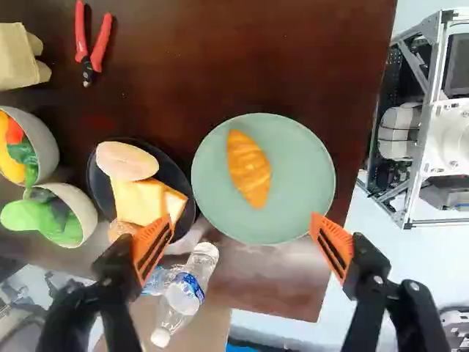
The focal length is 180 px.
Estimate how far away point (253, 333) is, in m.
1.809
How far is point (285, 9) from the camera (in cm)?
22.6
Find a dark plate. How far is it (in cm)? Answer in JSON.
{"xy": [187, 217], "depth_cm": 38.2}
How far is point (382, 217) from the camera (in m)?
1.061
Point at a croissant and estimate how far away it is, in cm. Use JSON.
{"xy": [248, 169], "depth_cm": 27.2}
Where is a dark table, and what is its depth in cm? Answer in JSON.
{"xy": [256, 44], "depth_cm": 24.8}
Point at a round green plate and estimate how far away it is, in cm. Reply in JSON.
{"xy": [304, 177], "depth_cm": 30.3}
